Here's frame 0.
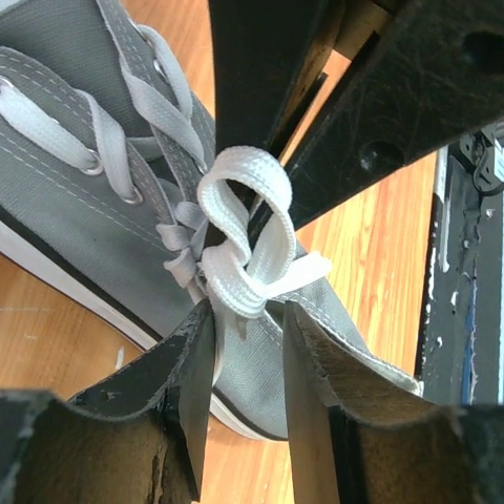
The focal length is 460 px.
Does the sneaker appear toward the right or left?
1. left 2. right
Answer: 1. left
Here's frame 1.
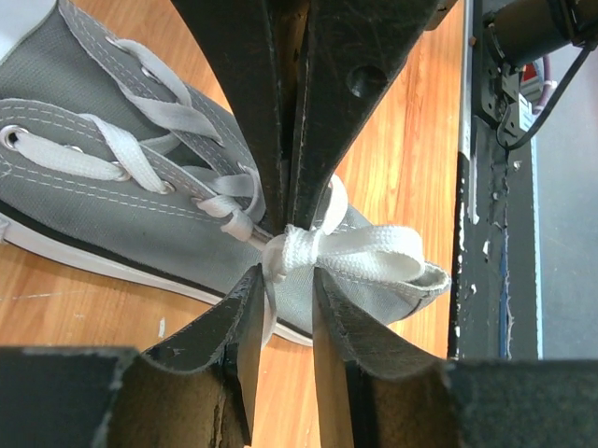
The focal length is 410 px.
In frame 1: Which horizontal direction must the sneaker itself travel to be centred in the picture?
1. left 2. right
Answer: 2. right
